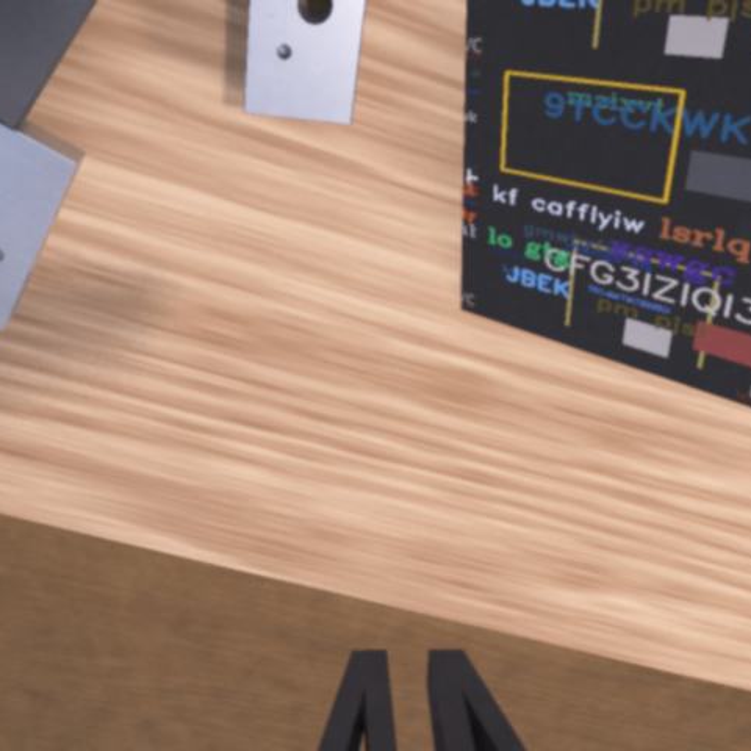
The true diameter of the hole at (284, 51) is 5 millimeters.
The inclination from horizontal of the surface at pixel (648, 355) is 44 degrees.
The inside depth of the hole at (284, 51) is 8 millimeters.
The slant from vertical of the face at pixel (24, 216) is 90 degrees.
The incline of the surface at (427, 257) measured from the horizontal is 0 degrees.
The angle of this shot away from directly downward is 32 degrees.
